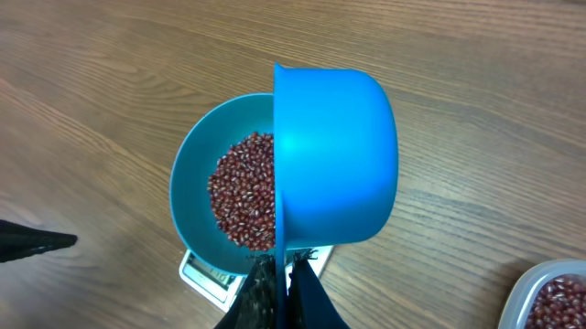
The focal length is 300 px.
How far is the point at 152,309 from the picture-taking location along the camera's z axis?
0.370 meters

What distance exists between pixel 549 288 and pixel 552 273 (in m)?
0.030

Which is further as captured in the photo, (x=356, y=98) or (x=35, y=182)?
(x=35, y=182)

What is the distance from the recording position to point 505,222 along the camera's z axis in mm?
290

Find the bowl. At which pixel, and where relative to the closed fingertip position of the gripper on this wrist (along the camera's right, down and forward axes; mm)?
(198, 184), offset (-98, -12, 220)

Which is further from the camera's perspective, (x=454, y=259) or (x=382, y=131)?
(x=454, y=259)

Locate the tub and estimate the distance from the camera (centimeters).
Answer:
(554, 297), 23.1 centimeters

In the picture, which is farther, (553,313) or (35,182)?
(35,182)

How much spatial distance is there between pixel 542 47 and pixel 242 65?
1.183ft

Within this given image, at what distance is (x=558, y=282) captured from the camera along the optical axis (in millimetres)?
232

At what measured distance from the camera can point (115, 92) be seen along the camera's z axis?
19.06 inches

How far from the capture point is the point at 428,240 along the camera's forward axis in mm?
305

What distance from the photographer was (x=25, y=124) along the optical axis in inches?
20.78

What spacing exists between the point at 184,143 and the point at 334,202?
239mm

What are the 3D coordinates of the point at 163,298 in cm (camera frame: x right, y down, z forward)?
(-15.9, 17.0, 37.0)

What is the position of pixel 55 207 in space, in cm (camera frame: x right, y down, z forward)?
(-36.6, 7.0, 45.8)

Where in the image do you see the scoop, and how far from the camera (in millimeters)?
(333, 165), 87 millimeters

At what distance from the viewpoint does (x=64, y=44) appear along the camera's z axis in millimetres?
555

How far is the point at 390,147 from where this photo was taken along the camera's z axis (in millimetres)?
93

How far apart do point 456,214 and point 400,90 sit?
6.01 inches
